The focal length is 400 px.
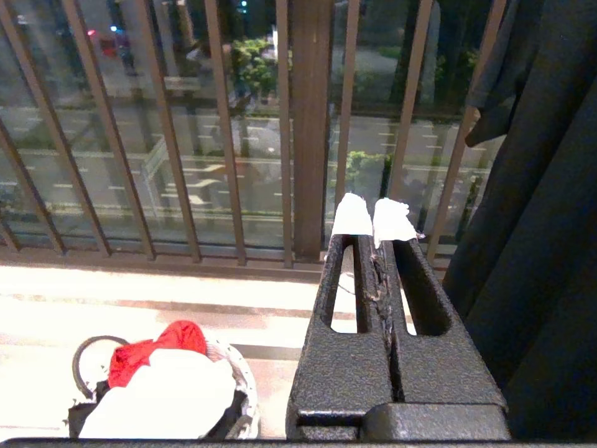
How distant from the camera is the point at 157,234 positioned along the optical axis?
3.783 feet

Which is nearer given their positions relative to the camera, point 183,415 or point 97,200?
point 183,415

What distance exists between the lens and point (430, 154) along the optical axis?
88.4cm

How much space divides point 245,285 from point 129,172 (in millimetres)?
419

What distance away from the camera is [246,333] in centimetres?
124.0

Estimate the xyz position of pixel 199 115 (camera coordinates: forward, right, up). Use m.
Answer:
(0.892, -0.210, 0.232)

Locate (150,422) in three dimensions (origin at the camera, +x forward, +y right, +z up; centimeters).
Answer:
(72.7, -25.5, -34.4)

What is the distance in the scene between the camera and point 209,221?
110.3cm

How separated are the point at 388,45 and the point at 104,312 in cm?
106.3

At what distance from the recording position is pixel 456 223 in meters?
1.02

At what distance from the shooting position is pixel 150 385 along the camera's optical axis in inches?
31.38

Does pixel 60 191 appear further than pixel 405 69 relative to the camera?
Yes

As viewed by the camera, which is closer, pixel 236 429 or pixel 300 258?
pixel 236 429

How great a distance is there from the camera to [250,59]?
799 mm

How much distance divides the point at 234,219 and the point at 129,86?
15.09 inches

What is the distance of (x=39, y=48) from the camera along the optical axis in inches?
32.74

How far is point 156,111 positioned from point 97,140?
0.17 m

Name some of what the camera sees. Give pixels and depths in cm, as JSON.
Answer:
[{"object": "laundry basket", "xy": [242, 389], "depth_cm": 87.7}, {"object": "red cloth", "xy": [147, 351], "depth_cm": 90.0}, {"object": "white garment", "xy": [166, 404], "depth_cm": 74.7}]
